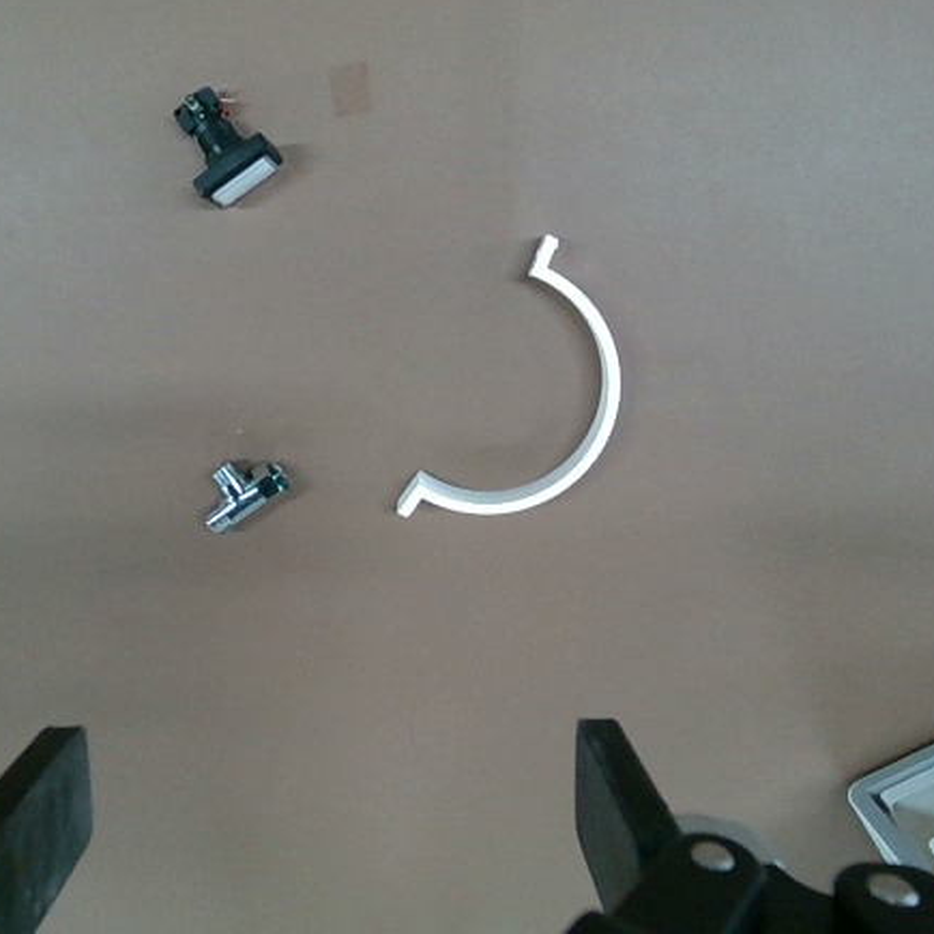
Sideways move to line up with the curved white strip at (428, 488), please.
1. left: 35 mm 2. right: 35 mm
2. right: 35 mm
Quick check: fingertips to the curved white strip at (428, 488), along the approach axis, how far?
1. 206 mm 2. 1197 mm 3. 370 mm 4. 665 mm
3. 370 mm
